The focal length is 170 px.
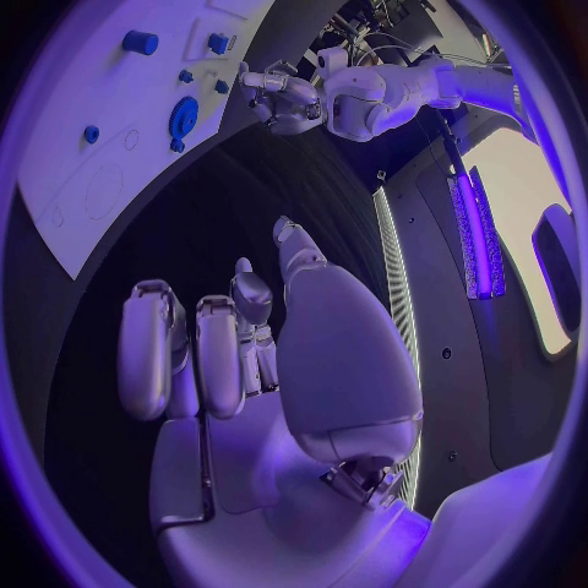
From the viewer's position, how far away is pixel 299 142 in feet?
4.48

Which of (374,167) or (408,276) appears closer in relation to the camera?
(408,276)

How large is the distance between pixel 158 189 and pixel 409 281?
2.00m

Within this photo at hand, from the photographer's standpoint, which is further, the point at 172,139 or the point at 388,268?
the point at 388,268

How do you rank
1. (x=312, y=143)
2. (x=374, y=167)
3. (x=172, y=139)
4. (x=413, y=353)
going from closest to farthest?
(x=172, y=139), (x=413, y=353), (x=312, y=143), (x=374, y=167)

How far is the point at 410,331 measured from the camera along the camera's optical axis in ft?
4.24

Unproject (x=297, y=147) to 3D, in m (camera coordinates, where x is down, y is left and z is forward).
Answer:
(-1.069, -0.070, 1.293)

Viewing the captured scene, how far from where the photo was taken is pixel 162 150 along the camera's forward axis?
187 mm

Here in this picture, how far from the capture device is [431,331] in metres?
1.12

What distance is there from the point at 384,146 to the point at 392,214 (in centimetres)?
103.8

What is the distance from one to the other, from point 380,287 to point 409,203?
4.070ft

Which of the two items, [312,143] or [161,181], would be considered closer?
[161,181]

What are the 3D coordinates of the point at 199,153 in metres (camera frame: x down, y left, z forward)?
(-0.278, 0.224, 0.319)

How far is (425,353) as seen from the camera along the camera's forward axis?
110.2cm

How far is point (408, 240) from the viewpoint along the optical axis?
1.69 meters

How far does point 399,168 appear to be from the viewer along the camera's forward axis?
226.3 centimetres

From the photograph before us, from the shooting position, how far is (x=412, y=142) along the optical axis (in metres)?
1.88

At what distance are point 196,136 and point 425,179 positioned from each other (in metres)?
2.80

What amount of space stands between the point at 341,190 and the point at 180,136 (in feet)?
5.80

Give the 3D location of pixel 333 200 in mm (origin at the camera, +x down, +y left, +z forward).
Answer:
(-698, -415, 1427)

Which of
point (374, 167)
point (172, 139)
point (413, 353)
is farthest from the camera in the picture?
point (374, 167)

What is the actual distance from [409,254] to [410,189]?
1035 mm

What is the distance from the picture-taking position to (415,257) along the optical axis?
1.52m
